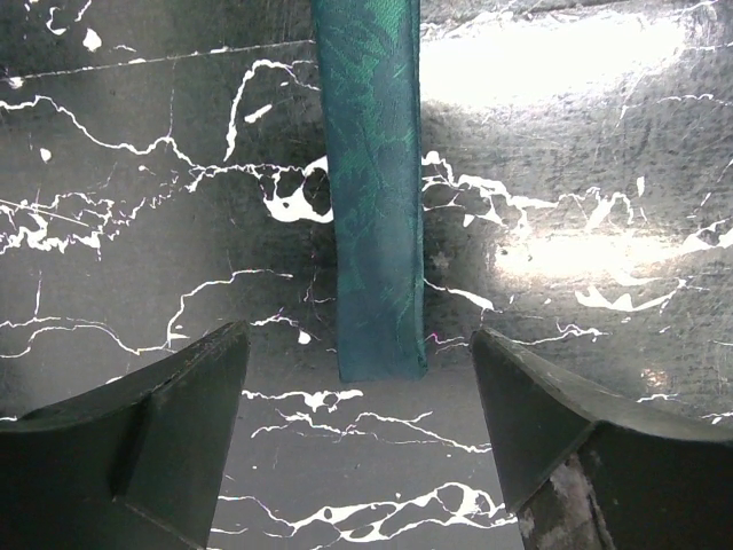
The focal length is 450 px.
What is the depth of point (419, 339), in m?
0.176
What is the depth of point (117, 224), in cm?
18.2
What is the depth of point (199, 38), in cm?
15.6
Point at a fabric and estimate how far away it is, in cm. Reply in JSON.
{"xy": [368, 39], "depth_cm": 14.6}
